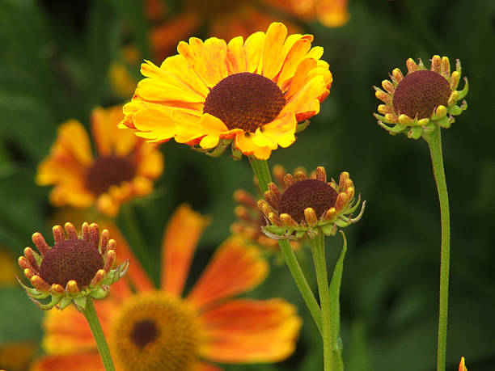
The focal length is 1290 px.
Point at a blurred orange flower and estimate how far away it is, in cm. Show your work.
Location: (99, 170)
Edge pixels: (38, 170), (161, 158)
Size in the image = √((161 - 38)² + (170 - 158)²) = 124 px
Actual size ≈ 3.8 cm
Distance = focal length × actual size / size in the image = 1290 × 3.8 / 124 = 39.5 cm
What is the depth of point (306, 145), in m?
0.445
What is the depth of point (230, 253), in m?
0.402
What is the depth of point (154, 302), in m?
0.367
